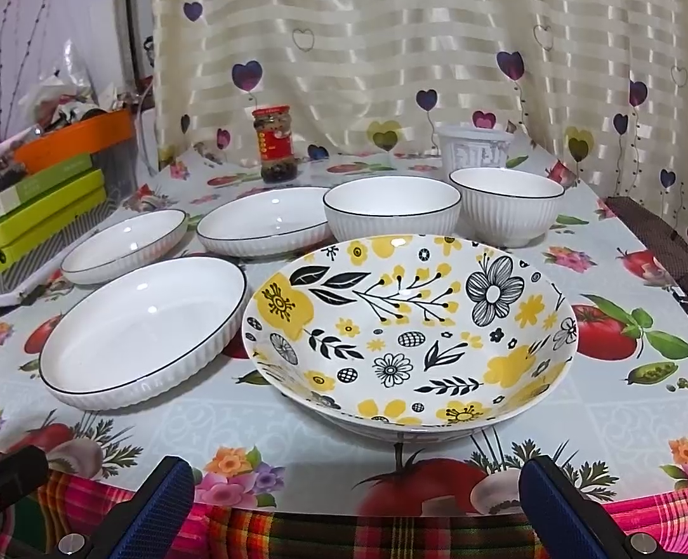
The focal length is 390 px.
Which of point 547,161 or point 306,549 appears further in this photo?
point 547,161

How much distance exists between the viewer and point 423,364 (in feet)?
0.705

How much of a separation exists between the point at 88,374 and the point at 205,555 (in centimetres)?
17.3

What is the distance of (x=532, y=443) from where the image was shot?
6.52 inches

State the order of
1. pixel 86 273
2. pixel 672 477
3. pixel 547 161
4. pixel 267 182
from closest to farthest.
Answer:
pixel 672 477 → pixel 86 273 → pixel 547 161 → pixel 267 182

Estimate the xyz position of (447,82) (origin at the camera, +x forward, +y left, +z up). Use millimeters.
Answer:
(693, -198, 402)

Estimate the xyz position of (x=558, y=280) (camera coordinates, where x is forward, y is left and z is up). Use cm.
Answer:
(30.3, -18.5, 0.5)

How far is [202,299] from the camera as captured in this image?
30.8cm

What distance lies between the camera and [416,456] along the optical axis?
0.556 feet

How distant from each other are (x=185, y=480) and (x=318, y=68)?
2.530ft

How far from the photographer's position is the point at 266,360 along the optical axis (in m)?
0.174

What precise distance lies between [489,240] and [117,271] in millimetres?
383

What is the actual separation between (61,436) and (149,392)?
8.4cm

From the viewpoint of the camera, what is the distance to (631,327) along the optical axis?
239 mm

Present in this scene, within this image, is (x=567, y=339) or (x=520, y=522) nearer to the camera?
(x=520, y=522)

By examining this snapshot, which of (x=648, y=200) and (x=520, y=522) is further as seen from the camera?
(x=648, y=200)

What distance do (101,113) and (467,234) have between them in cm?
77.2

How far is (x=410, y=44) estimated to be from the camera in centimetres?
65.4

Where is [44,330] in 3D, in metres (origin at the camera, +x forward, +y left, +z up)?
(0.322, 0.316, -0.038)

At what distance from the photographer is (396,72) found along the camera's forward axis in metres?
0.693

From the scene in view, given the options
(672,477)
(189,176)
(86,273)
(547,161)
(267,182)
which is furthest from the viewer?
(189,176)

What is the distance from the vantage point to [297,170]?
29.02 inches

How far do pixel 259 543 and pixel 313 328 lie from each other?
0.437 feet
